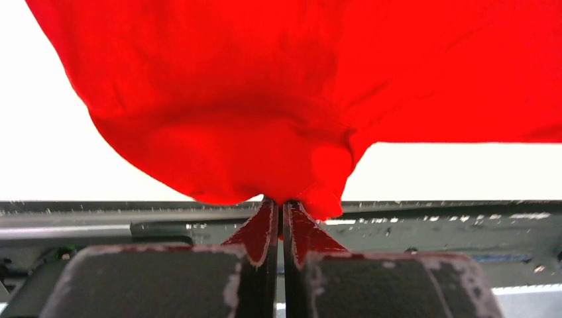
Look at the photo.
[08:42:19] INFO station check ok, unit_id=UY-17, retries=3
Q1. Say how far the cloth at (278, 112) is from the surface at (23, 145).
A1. about 18.2cm

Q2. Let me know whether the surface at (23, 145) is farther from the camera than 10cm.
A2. yep

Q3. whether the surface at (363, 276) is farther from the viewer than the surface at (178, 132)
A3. nope

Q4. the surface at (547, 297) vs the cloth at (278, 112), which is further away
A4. the surface at (547, 297)

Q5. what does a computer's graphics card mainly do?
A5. it handles the work of rendering images and video for the display.

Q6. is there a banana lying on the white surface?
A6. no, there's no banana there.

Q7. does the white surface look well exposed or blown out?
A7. blown out, almost pure white

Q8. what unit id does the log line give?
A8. UY-17

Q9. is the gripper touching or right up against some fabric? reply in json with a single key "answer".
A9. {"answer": "yes"}

